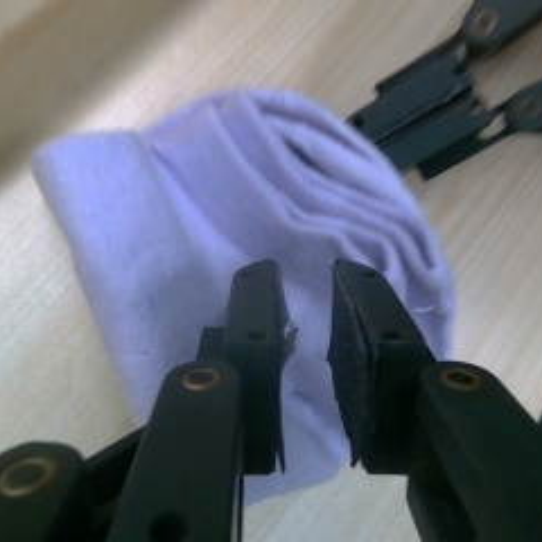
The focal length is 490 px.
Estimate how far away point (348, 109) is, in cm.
15.5
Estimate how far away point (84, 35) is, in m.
0.13
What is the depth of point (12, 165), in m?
0.12
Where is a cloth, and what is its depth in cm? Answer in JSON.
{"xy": [249, 181], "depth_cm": 10.5}
